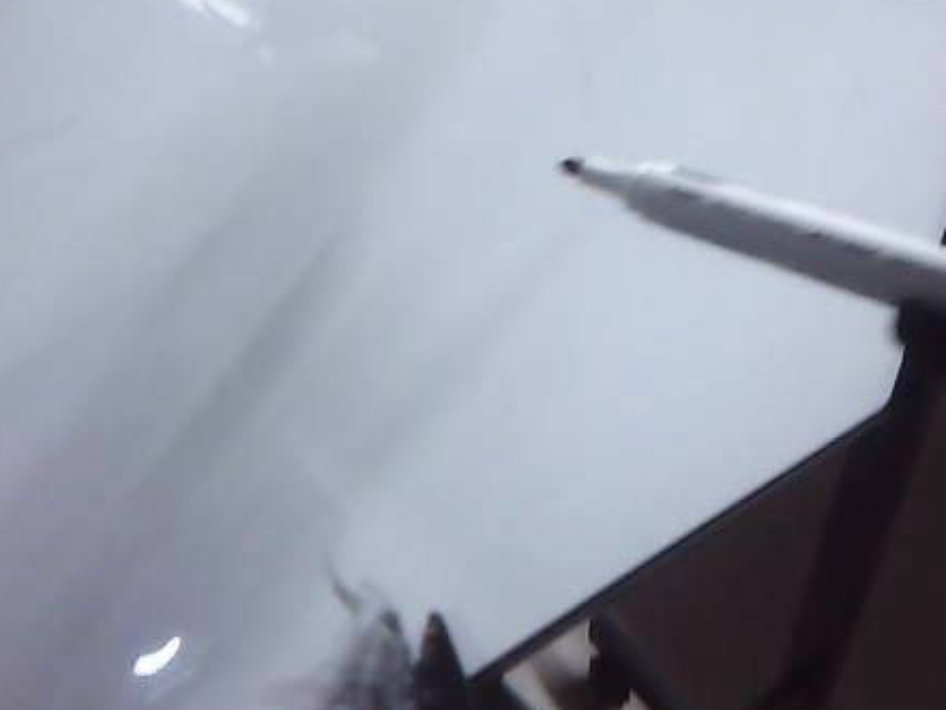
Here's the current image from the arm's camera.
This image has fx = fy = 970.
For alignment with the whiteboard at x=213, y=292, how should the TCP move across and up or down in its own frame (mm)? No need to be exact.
left by 77 millimeters and down by 68 millimeters
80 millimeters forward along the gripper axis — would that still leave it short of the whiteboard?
yes
